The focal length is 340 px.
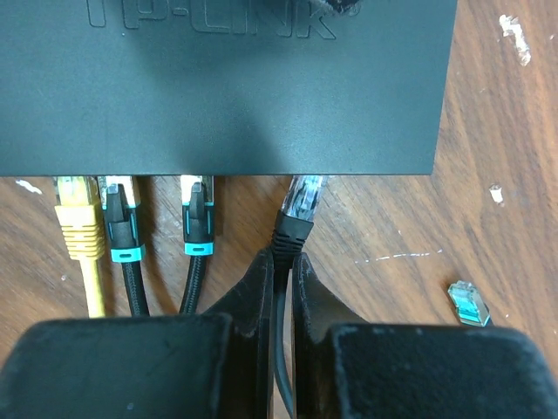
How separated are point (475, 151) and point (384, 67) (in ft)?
0.239

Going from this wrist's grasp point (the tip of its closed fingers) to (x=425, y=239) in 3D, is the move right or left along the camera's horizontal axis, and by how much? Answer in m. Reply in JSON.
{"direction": "right", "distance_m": 0.069}

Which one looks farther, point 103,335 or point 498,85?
point 498,85

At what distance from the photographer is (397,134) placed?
0.117 metres

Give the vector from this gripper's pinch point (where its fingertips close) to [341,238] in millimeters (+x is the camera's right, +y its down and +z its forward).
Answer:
(27, -7, 9)

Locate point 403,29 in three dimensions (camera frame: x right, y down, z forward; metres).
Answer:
(0.037, -0.059, 0.108)

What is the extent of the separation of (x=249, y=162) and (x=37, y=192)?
89mm

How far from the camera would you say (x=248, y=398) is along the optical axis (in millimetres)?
57

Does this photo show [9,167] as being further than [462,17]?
No

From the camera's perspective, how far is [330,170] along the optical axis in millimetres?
118

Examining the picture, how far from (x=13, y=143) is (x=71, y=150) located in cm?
1.7

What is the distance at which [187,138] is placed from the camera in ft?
0.358

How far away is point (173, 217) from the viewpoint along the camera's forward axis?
5.68 inches

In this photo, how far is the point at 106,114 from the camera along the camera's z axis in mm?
105

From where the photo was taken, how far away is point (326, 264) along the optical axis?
0.162 meters

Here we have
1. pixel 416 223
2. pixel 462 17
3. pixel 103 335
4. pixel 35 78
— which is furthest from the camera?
pixel 416 223

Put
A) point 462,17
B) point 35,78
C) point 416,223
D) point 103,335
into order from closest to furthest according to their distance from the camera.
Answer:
point 103,335
point 35,78
point 462,17
point 416,223

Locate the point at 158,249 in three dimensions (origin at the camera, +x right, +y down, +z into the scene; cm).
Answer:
(-5.5, 1.5, 14.8)

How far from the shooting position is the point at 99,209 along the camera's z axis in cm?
12.7

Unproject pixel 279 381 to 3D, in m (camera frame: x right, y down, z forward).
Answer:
(-0.003, 0.078, 0.159)

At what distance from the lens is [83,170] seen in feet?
0.358

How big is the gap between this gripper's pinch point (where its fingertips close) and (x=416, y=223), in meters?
0.066

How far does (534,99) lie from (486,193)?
4.5cm

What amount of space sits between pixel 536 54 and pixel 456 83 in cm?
3.7

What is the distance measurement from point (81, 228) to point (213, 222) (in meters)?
0.047

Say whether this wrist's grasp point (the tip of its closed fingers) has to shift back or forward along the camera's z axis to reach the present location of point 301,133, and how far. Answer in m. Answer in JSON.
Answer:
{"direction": "back", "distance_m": 0.037}
